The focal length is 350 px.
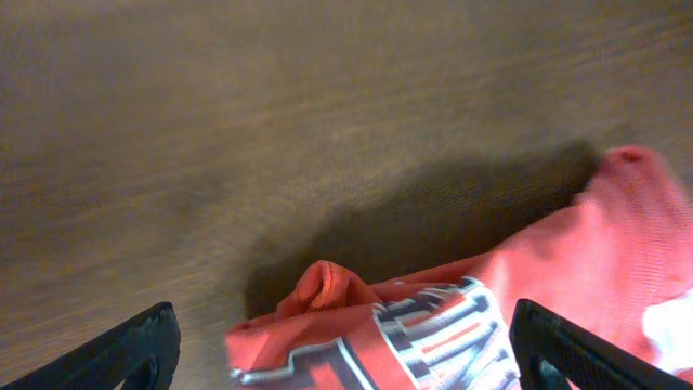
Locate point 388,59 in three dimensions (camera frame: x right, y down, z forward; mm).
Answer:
(22, -75, 193)

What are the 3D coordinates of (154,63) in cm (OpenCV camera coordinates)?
(-9.9, -6.8, 17.9)

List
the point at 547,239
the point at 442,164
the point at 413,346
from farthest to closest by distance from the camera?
the point at 442,164
the point at 547,239
the point at 413,346

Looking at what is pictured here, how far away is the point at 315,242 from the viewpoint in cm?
18.1

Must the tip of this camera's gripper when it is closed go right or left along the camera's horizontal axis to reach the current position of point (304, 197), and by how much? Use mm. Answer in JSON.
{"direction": "left", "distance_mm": 21}

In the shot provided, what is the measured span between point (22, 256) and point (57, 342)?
4.5 centimetres

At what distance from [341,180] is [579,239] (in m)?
0.120

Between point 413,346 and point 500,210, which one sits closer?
point 413,346

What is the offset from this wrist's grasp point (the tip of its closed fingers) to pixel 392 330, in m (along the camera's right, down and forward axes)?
(0.018, 0.017, 0.037)

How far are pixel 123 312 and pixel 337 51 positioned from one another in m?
0.171

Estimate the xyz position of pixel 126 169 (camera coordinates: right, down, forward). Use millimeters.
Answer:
(-110, -13, 174)

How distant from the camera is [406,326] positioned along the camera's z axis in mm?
135

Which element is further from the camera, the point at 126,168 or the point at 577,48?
the point at 577,48

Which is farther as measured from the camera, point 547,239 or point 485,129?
point 485,129

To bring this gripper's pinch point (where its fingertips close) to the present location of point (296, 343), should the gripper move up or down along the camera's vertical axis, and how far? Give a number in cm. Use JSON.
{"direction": "down", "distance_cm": 2.3}

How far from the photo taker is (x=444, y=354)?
136 mm

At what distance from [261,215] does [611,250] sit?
17.5 centimetres

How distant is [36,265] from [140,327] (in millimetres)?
135

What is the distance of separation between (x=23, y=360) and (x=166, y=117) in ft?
0.432

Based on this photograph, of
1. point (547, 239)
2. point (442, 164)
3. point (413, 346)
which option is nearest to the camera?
point (413, 346)

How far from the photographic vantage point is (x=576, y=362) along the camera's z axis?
6.9cm

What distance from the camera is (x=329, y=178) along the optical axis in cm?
18.5

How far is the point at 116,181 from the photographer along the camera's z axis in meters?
0.173

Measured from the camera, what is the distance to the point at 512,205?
194 millimetres

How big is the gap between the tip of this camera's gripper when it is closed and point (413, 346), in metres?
0.050

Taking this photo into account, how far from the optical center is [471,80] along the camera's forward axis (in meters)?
0.197

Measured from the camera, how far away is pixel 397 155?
18.9 cm
